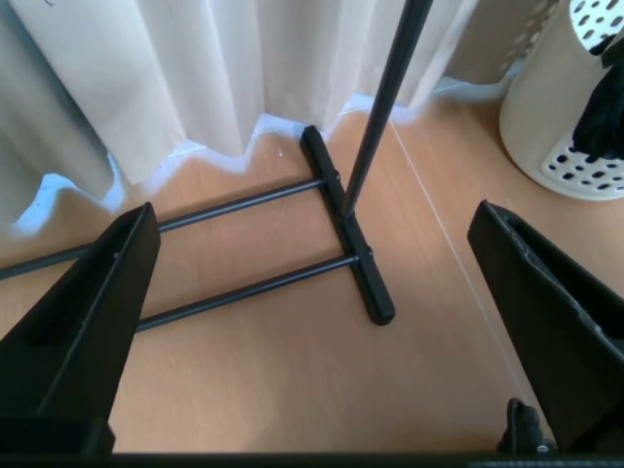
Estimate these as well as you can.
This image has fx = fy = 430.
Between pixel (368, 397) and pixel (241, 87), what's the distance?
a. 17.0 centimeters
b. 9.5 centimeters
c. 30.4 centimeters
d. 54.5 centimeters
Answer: d
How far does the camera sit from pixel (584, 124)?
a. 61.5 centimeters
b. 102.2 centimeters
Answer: a
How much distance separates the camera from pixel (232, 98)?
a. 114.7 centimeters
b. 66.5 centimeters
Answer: b
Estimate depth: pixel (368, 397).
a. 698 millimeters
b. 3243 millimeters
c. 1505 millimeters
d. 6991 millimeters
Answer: a
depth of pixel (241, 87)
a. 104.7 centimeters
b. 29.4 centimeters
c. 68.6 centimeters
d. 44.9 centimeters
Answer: c
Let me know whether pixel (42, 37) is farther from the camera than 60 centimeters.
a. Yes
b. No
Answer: b
